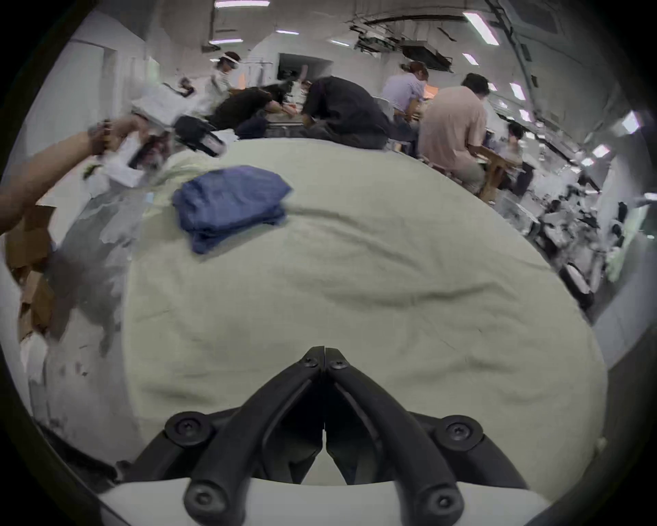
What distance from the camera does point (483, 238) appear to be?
41.6 centimetres

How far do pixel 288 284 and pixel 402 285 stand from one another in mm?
151

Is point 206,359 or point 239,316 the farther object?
point 239,316

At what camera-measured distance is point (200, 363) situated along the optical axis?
0.148 meters

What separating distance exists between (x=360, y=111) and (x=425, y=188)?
0.569 meters

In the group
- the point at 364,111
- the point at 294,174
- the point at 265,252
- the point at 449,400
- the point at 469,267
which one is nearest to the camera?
the point at 449,400

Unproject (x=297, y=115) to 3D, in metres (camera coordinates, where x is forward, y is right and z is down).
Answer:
(1.415, -0.280, -1.329)

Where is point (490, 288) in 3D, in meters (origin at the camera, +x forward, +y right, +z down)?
(0.285, 0.309, 0.047)

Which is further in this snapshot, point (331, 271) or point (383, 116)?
point (383, 116)

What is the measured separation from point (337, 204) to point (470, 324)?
31.2cm

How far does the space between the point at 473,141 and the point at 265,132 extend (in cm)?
162.2

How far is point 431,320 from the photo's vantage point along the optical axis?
0.221 meters

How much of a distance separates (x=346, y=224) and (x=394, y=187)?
28.4 cm

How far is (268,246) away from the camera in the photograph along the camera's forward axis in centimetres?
26.7

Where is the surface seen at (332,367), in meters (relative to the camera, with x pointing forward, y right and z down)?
(0.084, 0.002, 0.050)

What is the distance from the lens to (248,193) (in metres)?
0.290

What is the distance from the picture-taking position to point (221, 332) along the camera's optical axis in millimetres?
175

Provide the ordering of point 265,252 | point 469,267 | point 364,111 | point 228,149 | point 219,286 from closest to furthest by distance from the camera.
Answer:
point 219,286
point 265,252
point 469,267
point 228,149
point 364,111

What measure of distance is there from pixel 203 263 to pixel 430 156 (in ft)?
4.797

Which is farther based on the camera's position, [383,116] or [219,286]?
[383,116]

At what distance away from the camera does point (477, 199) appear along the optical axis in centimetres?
68.4

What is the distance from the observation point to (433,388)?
16.1cm

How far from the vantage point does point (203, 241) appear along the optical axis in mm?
253
